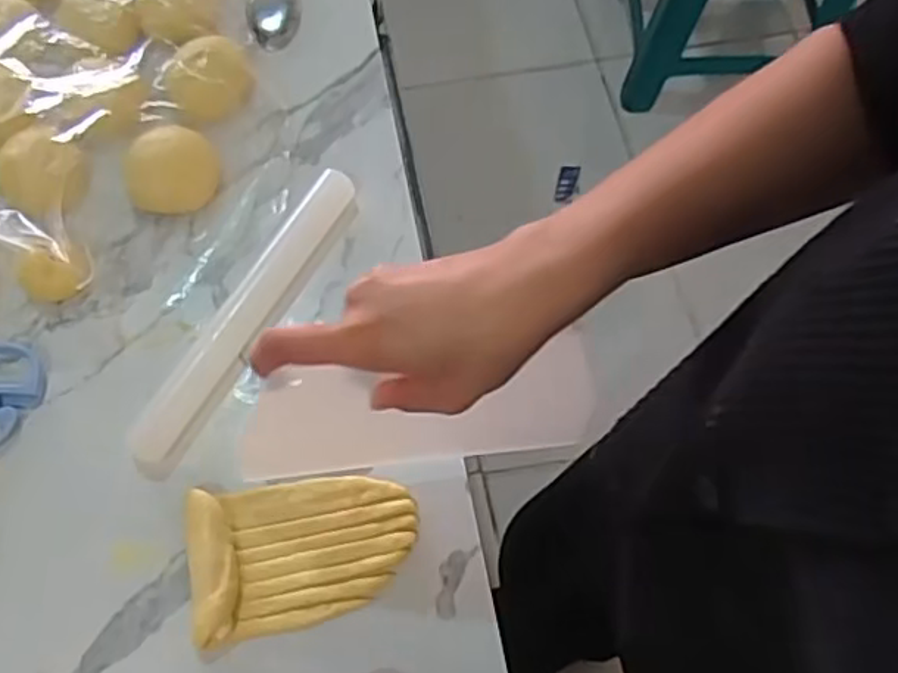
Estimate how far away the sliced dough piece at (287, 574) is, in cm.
46.1
